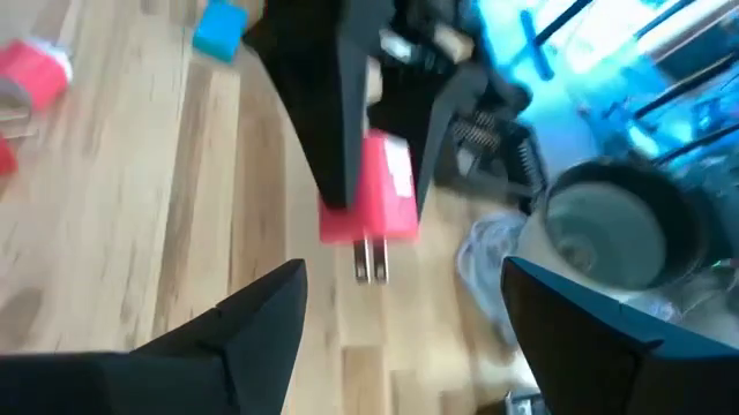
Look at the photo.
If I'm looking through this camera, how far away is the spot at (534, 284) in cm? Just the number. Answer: 8.8
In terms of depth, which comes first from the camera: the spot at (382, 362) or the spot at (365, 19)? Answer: spot at (365, 19)
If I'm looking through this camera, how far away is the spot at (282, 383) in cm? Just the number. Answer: 8.4
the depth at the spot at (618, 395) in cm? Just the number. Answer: 6.4
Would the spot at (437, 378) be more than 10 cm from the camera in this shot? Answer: yes
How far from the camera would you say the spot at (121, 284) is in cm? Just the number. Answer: 23.6
